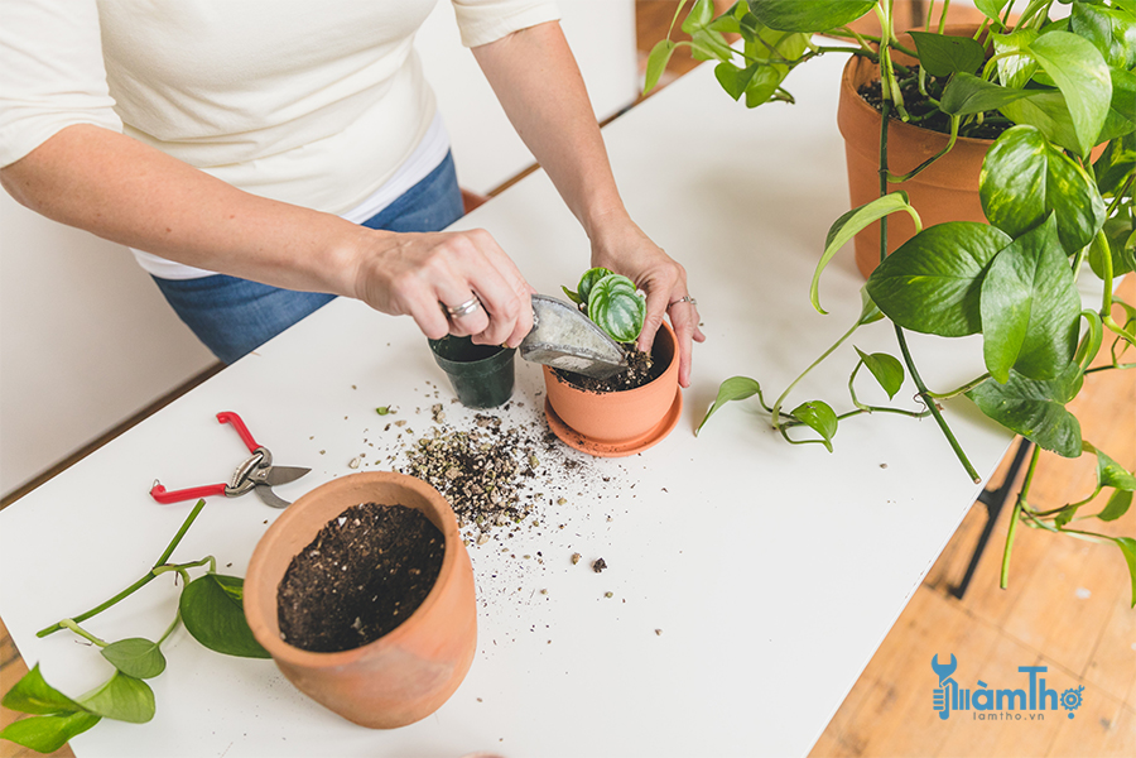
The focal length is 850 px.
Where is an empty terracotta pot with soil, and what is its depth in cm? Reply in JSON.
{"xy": [399, 651], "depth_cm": 53.3}
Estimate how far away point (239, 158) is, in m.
0.907
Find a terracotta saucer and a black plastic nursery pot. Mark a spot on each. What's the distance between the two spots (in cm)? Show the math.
Terracotta saucer: pixel (616, 446), depth ≈ 74.0 cm
Black plastic nursery pot: pixel (476, 370), depth ≈ 74.4 cm
Offset across the image ≈ 13.9 cm
Depth offset = 74.4 − 74.0 = 0.4 cm
Total distance = √(offset across the image² + depth offset²) = √(13.9² + 0.4²) = 13.9 cm
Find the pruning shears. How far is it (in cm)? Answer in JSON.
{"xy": [242, 474], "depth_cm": 74.6}
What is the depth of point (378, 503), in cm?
61.7
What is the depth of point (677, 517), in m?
0.708
